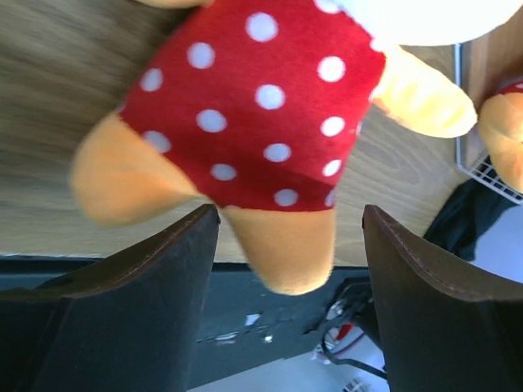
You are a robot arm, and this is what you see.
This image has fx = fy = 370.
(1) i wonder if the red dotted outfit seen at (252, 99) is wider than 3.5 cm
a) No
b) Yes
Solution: b) Yes
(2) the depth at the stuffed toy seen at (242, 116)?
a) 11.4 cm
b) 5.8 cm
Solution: a) 11.4 cm
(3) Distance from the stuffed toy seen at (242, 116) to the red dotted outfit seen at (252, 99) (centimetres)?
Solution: 0.7 cm
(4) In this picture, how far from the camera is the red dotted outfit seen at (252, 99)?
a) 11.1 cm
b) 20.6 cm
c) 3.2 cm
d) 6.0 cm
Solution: a) 11.1 cm
